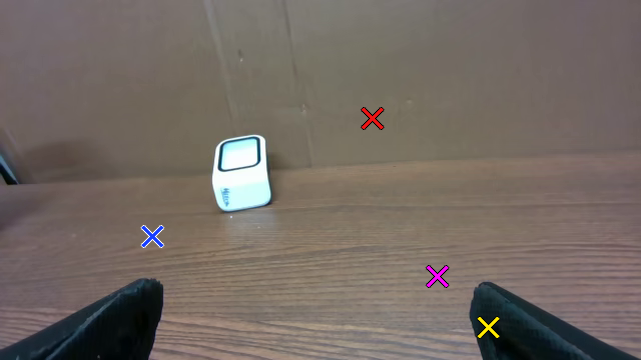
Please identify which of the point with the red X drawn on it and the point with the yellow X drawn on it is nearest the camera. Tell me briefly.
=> The point with the yellow X drawn on it is closer.
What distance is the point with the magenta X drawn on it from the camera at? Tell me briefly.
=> Looks like 343 mm.
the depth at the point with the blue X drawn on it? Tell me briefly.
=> It's roughly 494 mm from the lens.
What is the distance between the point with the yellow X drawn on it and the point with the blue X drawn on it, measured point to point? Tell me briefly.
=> Estimated: 508 mm.
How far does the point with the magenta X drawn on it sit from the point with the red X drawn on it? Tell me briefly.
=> Somewhere around 330 mm.
